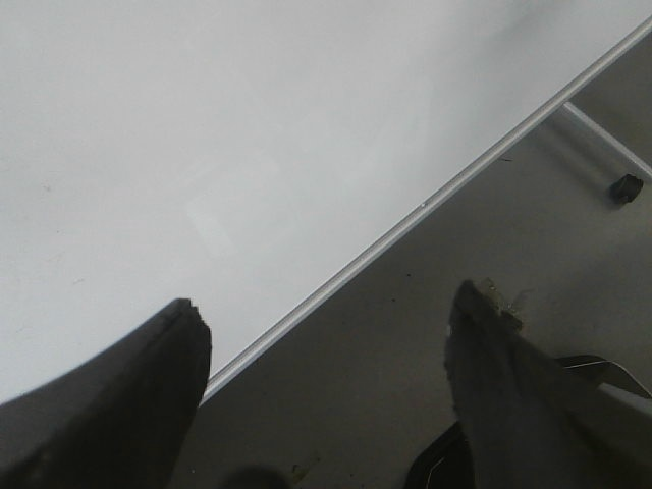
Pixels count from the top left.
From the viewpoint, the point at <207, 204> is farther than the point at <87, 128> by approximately 6.3 cm.
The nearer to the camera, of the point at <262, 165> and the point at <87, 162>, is the point at <87, 162>.
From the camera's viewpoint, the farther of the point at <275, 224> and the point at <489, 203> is the point at <489, 203>.
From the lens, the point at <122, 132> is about 30.7 cm away.
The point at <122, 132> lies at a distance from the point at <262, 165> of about 10.0 cm.
